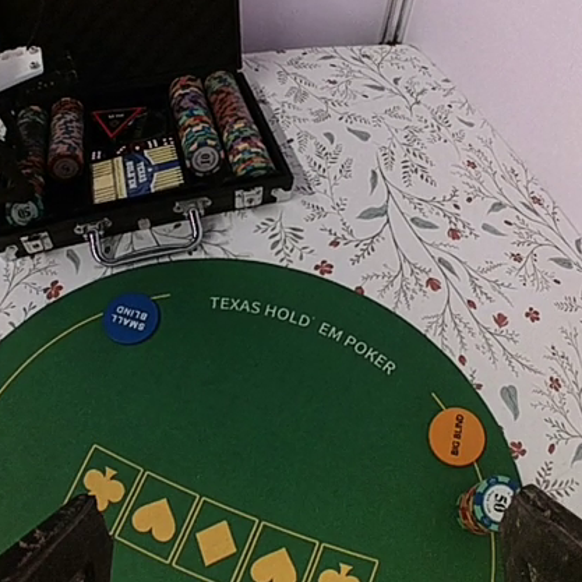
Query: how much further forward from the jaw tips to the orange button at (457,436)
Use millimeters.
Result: 202
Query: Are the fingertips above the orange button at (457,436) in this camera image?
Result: no
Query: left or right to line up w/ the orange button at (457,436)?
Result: right
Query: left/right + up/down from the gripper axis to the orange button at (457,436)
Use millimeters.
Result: right 125; down 174
